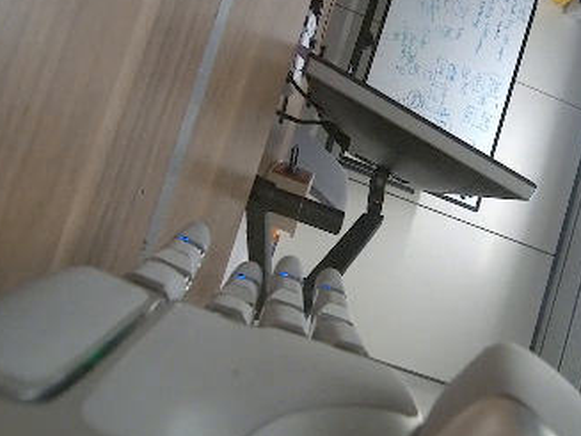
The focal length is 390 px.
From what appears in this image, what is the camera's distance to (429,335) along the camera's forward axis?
2165mm

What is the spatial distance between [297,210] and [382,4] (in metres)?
1.874

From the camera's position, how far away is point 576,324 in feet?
5.832

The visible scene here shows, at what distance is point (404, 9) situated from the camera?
201.0 cm

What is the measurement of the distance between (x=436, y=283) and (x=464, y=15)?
1.364 meters

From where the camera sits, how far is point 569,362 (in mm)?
1767

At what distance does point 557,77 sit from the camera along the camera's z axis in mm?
2150

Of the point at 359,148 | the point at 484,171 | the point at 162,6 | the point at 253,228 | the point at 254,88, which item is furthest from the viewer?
the point at 359,148

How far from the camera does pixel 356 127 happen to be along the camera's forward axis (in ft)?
2.018

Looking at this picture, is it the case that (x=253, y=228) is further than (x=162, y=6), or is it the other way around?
(x=253, y=228)

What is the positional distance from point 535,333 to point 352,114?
85.87 inches

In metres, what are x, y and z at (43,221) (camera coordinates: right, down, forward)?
(-0.087, 0.002, 0.163)

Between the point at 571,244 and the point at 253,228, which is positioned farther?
the point at 571,244

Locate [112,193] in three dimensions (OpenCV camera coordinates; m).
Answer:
(-0.079, -0.010, 0.203)

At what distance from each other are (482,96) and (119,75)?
215.2 centimetres

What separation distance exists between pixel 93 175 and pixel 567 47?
2806mm

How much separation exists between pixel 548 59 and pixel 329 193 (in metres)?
1.659

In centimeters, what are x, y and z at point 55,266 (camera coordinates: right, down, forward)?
(-9.1, 1.8, 17.9)

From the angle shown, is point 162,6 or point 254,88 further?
point 254,88

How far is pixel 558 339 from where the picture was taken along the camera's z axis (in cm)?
188.6

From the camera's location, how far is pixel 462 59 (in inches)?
77.52

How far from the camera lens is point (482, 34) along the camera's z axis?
6.439 ft

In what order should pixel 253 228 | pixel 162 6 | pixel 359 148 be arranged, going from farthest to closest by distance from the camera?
pixel 359 148 → pixel 253 228 → pixel 162 6
